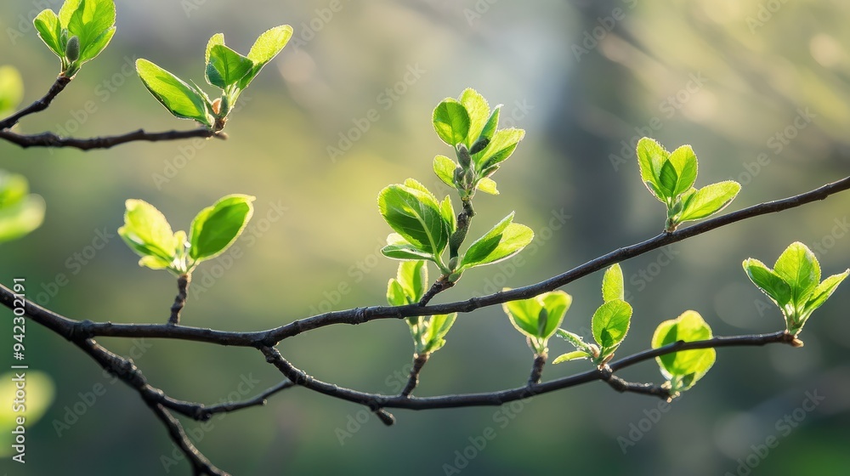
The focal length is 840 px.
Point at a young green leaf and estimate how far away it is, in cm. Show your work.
Location: (685, 359)
Opposite edges: (682, 313), (685, 389)
Size in the image = √((685 − 682)² + (389 − 313)²) = 76 px
Actual size ≈ 2.5 cm
Distance from the camera = focal length × actual size ÷ size in the image = 840 × 2.5 ÷ 76 = 27.6 cm
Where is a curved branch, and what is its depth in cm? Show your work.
Location: (519, 390)
Opposite edges: (269, 360), (791, 343)
Size in the image = √((791 − 269)² + (360 − 343)²) = 522 px
Actual size ≈ 15.0 cm
Distance from the camera = focal length × actual size ÷ size in the image = 840 × 15.0 ÷ 522 = 24.1 cm
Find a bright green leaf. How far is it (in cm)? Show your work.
Location: (173, 93)
Opposite edges: (136, 63), (212, 123)
Size in the image = √((212 − 136)² + (123 − 63)²) = 97 px
Actual size ≈ 2.8 cm
Distance from the camera = focal length × actual size ÷ size in the image = 840 × 2.8 ÷ 97 = 24.2 cm
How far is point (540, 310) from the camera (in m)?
0.277
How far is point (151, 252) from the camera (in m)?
0.261
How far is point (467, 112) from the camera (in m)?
0.228
